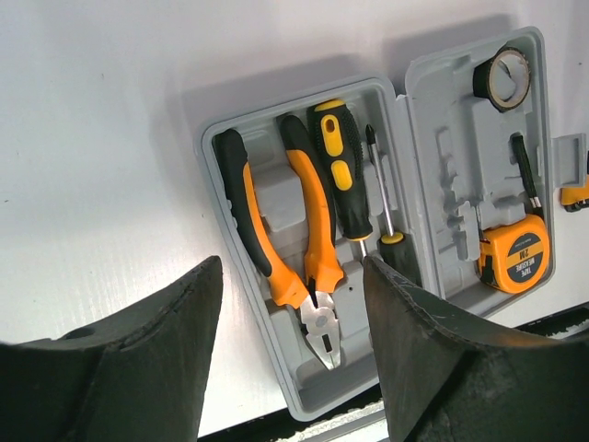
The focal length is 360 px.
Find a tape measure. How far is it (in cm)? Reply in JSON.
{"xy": [513, 258], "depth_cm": 27.2}
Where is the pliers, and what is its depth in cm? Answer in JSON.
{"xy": [311, 296], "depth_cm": 21.8}
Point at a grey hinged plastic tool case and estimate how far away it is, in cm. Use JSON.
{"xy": [448, 163], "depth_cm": 25.0}
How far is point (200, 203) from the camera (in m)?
0.204
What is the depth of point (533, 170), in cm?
28.2
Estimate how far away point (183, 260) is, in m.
0.206
